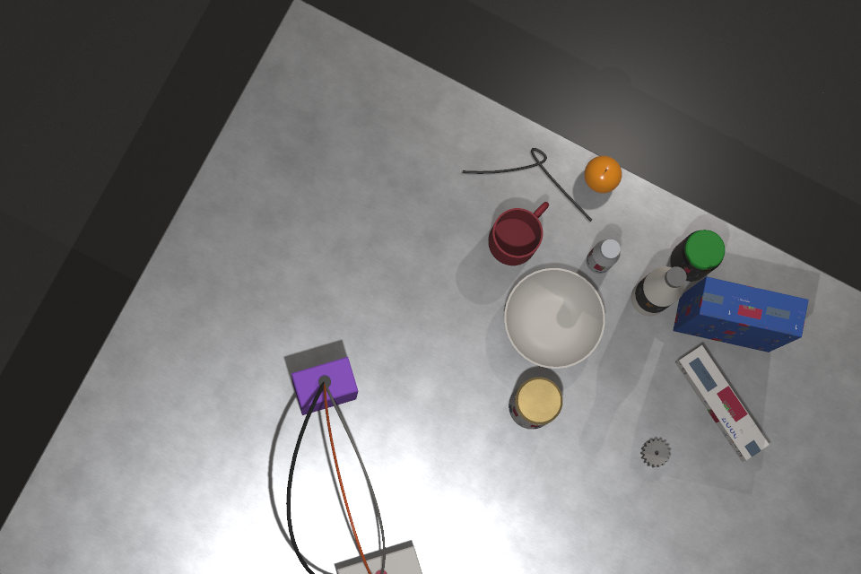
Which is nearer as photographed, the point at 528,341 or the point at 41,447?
the point at 528,341

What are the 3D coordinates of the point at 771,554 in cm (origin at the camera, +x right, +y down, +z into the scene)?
(54.4, 42.7, 295.3)

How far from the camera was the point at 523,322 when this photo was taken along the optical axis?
9.765 ft

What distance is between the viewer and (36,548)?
2.88 m

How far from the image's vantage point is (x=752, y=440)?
2943 millimetres

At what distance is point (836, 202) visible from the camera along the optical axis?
3.84m

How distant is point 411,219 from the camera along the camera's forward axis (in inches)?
117.96

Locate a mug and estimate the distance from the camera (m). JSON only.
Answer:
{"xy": [517, 235], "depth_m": 2.999}

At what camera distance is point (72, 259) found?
372.3 cm

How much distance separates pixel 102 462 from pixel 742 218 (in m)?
1.53

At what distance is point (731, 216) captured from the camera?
12.527 feet

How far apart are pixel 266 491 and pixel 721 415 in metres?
0.73

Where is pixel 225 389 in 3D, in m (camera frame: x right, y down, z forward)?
(-0.325, 0.163, 2.939)

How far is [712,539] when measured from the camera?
2951 mm

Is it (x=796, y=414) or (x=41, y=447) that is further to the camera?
(x=41, y=447)

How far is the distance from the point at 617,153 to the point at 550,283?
90.8 cm

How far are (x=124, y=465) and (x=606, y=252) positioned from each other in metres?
0.83
